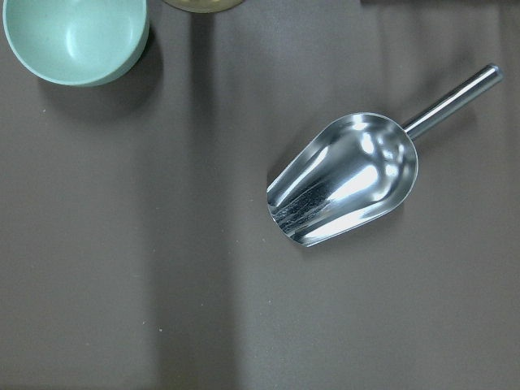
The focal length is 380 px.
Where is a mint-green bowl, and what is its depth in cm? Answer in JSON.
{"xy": [73, 42], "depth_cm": 38.5}
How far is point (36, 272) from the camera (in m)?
0.397
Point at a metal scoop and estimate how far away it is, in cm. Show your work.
Pixel: (354, 172)
Opposite edges: (355, 114), (416, 175)
Span in the image = √((416 − 355)² + (175 − 114)²) = 86 px
Actual span ≈ 7.8 cm
Distance = focal length × actual span / span in the image = 380 × 7.8 / 86 = 34.5 cm
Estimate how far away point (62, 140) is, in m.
0.396
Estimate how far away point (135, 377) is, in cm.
39.2
